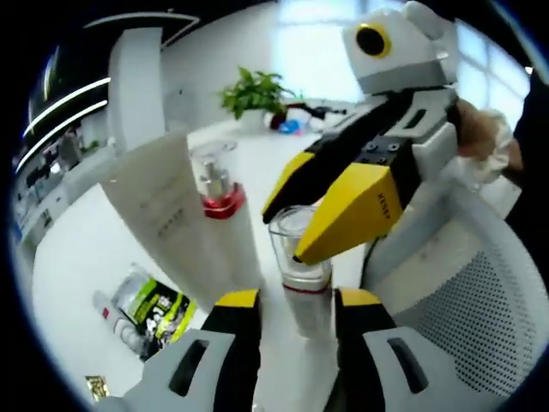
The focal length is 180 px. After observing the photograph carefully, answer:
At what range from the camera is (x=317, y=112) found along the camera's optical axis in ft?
3.67

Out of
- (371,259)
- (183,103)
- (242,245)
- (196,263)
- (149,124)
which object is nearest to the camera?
(196,263)

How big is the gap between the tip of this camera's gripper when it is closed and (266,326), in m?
0.09

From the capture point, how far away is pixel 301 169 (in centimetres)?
10.0

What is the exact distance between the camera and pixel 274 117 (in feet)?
2.99

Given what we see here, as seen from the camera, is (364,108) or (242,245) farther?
(242,245)

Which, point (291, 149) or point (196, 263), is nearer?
point (196, 263)

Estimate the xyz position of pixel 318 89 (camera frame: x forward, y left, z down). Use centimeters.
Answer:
(179.3, -31.7, -144.0)

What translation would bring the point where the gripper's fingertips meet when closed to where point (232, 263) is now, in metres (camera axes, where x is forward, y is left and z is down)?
(0.021, 0.048, -0.006)

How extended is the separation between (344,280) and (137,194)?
22.4cm

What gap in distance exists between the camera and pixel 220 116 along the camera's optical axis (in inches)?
89.63

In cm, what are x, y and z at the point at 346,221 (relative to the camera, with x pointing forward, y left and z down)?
(6.4, -2.0, 0.3)

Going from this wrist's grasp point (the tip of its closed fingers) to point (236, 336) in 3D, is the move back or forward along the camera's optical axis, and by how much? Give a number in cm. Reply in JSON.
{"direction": "back", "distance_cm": 6.4}

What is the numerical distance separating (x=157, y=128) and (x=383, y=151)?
122.71 inches

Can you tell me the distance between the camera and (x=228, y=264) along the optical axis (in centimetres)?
14.1

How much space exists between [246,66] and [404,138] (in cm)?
261.9

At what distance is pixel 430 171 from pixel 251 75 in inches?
40.46

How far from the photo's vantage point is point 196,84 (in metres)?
2.00

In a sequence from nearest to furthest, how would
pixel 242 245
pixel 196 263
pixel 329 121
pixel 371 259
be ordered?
pixel 196 263 < pixel 242 245 < pixel 371 259 < pixel 329 121

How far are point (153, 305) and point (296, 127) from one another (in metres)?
0.84

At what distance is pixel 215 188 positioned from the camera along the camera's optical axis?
11.8cm

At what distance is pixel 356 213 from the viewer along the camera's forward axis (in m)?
0.06

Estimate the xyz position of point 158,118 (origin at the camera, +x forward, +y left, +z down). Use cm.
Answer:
(195.5, 204.6, -141.8)

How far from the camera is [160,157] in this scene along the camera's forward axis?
0.07 meters

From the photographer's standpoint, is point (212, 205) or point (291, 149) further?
point (291, 149)

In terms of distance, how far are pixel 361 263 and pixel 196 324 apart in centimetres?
22.4

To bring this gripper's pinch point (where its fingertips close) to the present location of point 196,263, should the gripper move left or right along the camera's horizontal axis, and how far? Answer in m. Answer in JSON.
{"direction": "left", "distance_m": 0.058}
